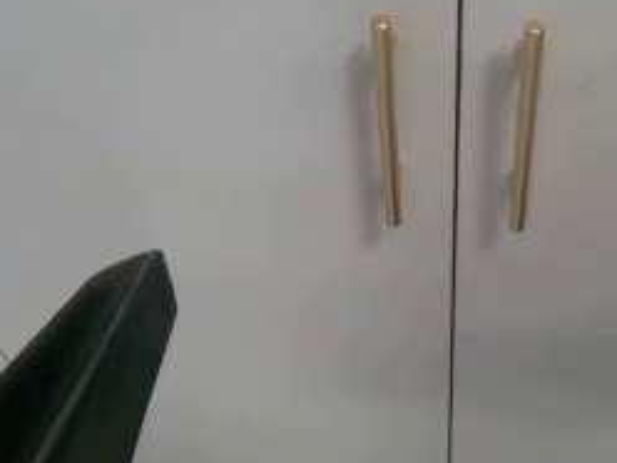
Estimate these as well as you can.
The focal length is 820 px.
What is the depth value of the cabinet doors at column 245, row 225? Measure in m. The cabinet doors at column 245, row 225 sits about 0.564 metres away.
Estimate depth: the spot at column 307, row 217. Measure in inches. About 21.8 inches.
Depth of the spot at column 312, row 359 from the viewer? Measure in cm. The spot at column 312, row 359 sits about 66.9 centimetres away.
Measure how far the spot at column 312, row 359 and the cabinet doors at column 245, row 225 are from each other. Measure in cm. That's roughly 15.8 centimetres.
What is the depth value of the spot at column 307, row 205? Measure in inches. 21.4 inches from the camera.
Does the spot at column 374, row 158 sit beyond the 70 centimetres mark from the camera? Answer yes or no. No
